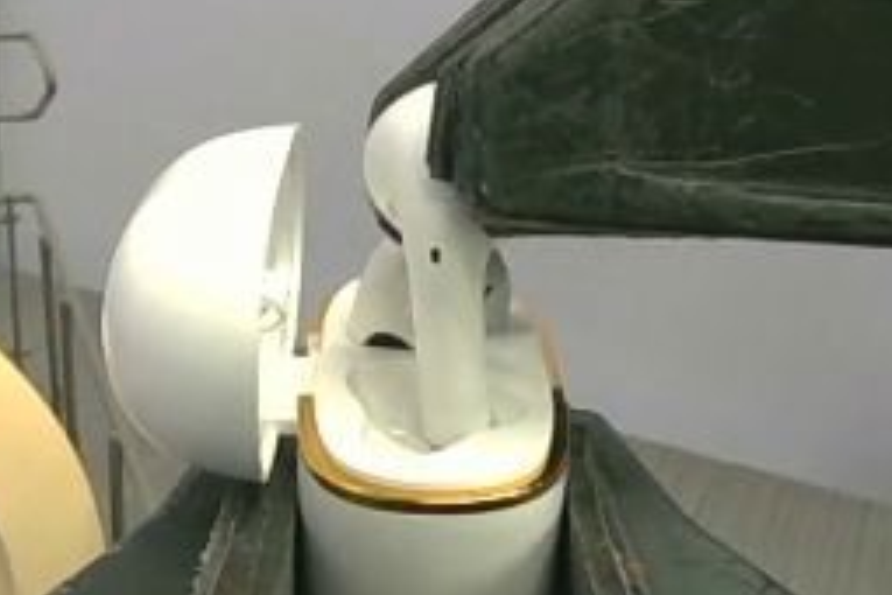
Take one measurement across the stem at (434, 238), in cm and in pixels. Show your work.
Physical size ~ 2.7 cm
Edge pixels: (402, 98), (478, 428)
Size in pixels = sqrt((478 - 402)**2 + (428 - 98)**2) = 339 px
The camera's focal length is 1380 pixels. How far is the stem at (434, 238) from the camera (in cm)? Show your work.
Depth = focal length * physical size / size in pixels = 1380 * 2.7 / 339 = 11.0 cm
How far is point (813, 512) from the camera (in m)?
0.762
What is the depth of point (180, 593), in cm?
9.2
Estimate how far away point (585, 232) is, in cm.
10.5
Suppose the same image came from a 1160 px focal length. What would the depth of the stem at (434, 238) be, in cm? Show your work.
Depth = focal length * physical size / size in pixels = 1160 * 2.7 / 339 = 9.2 cm
